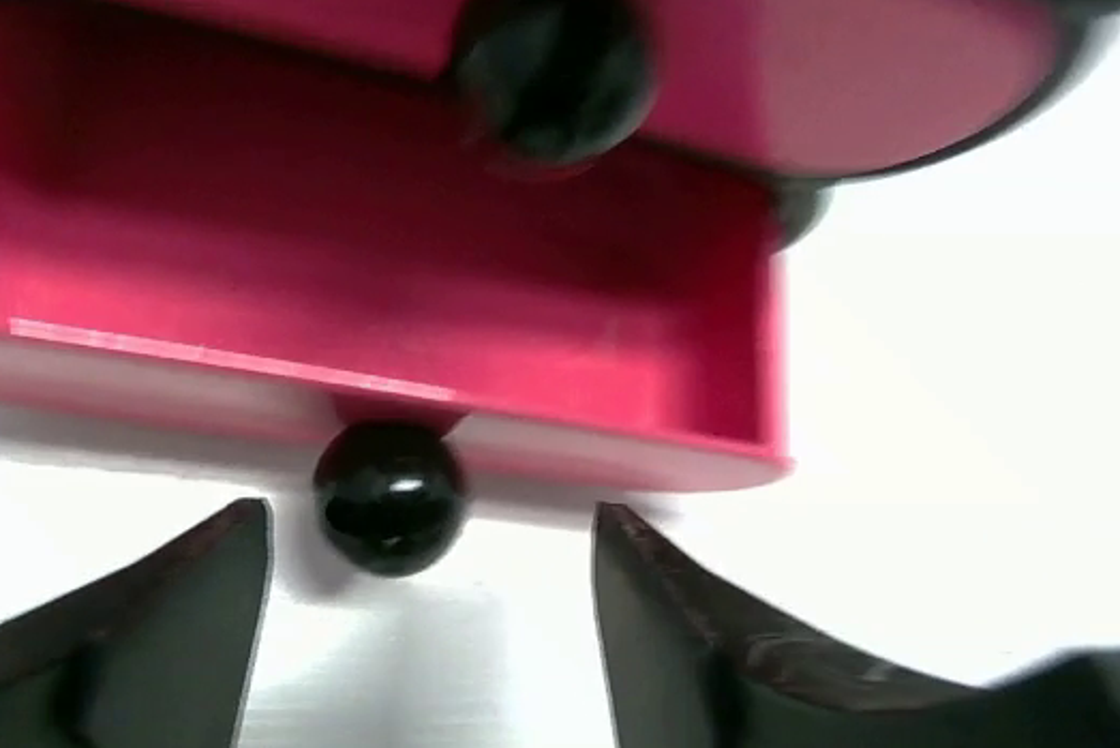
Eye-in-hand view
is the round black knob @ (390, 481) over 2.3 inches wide No
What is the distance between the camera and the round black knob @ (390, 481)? It's 15.3 centimetres away.
